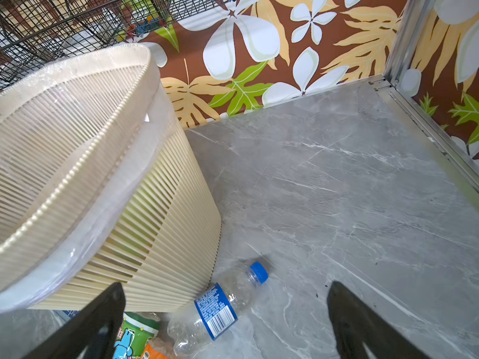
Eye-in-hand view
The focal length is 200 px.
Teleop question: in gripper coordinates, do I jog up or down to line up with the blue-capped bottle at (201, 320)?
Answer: down
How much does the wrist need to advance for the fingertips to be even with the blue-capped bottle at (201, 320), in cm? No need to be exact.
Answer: 10cm
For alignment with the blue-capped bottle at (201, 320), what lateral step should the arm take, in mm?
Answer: 29mm left
